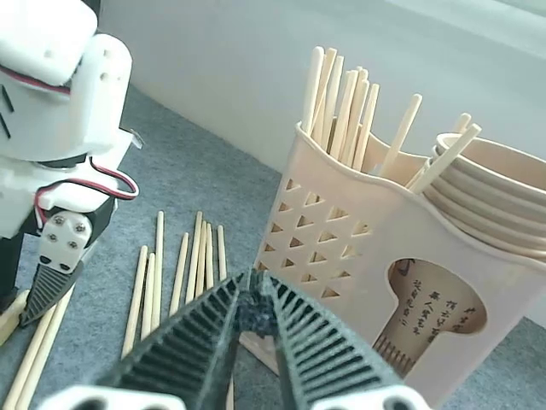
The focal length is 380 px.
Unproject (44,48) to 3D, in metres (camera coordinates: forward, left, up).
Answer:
(0.151, 0.093, 0.062)

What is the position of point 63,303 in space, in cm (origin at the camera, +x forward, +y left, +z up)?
(25.0, 14.1, -6.3)

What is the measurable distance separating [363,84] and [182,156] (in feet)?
1.01

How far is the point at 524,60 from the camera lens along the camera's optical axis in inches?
14.48

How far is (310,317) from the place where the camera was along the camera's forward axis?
0.10 metres

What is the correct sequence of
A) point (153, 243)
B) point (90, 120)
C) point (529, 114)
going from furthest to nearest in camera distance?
point (529, 114)
point (153, 243)
point (90, 120)

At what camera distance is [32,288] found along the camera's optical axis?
21.5cm

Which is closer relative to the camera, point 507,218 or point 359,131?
point 507,218

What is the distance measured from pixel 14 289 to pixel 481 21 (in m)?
0.44

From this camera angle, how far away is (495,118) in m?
0.40

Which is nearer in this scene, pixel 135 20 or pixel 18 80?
pixel 18 80

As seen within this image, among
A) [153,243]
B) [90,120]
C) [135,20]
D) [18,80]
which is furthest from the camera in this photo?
[135,20]

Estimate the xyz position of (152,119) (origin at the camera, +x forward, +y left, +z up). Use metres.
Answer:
(0.553, 0.185, 0.124)

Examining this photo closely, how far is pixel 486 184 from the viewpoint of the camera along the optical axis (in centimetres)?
16.1

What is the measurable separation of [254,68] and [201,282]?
0.33m

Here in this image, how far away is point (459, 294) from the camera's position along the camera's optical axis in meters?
0.19

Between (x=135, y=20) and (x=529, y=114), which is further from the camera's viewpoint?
(x=135, y=20)

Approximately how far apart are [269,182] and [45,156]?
335mm

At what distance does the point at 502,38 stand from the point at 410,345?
1.034ft

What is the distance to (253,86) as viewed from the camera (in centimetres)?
53.2

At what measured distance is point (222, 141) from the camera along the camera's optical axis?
0.57m

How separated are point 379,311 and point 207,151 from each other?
0.37 metres

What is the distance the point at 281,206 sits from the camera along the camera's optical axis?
0.741ft
